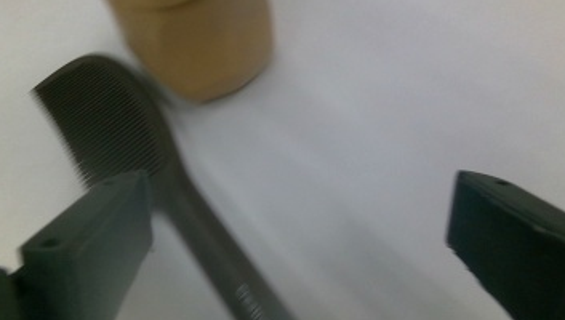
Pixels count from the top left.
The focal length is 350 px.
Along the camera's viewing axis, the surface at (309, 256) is 145 mm out.
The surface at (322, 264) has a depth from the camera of 143 mm.
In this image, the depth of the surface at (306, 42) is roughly 195 mm.
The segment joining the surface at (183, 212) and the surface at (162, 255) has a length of 21 mm.
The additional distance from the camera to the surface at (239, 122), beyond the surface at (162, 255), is 25 mm.
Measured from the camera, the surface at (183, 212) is 149 mm away.
